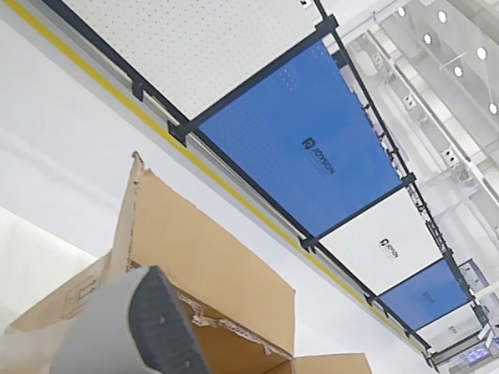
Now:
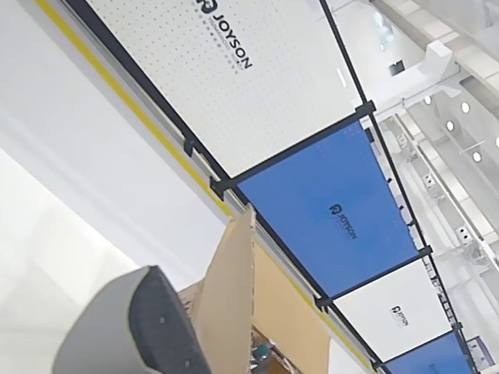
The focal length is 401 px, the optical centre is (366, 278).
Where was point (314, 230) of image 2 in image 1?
[290, 169]
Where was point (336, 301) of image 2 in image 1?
[322, 240]
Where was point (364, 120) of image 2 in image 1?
[329, 41]
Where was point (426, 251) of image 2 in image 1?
[410, 179]
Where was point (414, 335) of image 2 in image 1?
[405, 265]
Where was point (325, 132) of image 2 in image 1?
[285, 57]
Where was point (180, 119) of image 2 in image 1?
[122, 59]
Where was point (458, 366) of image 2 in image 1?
[452, 291]
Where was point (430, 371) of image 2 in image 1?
[425, 298]
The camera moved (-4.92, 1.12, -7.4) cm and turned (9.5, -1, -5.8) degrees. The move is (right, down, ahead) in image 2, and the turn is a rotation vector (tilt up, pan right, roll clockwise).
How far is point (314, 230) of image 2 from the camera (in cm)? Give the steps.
Match in image 1: (290, 169)
Lens distortion: small
With the camera's turn undone = (290, 169) rotated by (-9.5, 1, 5.8) degrees = (307, 232)
Disparity in x = 307 - 314 = -7 px, too small to triangulate
Depth ≈ 316.4 cm
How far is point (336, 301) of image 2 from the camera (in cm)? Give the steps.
Match in image 1: (322, 240)
Lens distortion: small
With the camera's turn undone = (322, 240) rotated by (-9.5, 1, 5.8) degrees = (330, 303)
Disparity in x = 330 - 336 = -6 px, too small to triangulate
Depth ≈ 382.4 cm
